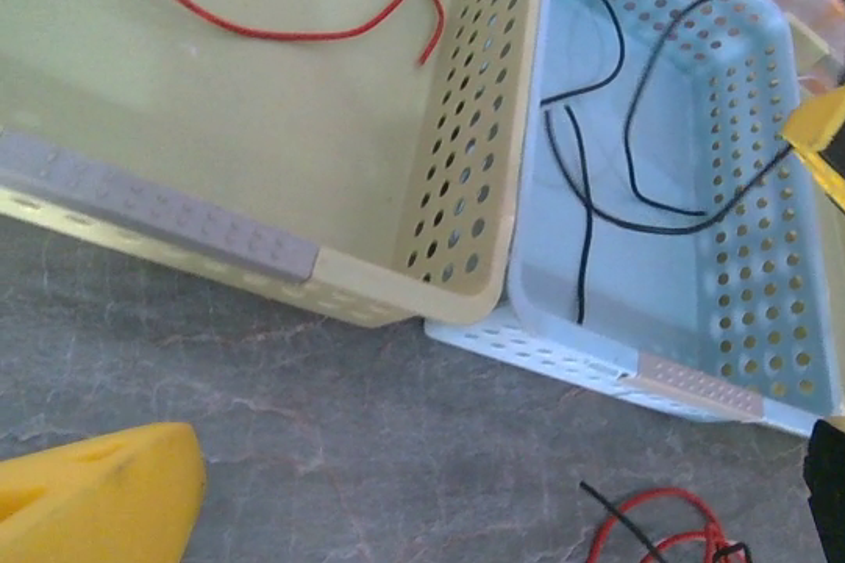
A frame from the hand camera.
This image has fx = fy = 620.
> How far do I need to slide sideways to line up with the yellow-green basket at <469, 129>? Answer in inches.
It's 0.6 in to the left.
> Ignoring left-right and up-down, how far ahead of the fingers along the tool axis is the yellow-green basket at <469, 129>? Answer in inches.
Estimated 7.6 in.
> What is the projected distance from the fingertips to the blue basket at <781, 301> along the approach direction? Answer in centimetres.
Around 23.0 cm to go.
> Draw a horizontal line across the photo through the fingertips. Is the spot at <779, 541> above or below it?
The spot at <779, 541> appears below the fingertips in the photo.
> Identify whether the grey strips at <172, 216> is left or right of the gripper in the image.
Left.
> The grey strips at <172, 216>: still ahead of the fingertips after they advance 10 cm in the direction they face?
Nope.
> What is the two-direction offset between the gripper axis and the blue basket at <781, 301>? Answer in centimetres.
Move the gripper 16.2 cm to the right and 12.1 cm down.
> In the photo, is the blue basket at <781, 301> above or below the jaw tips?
The blue basket at <781, 301> appears above the jaw tips in the photo.
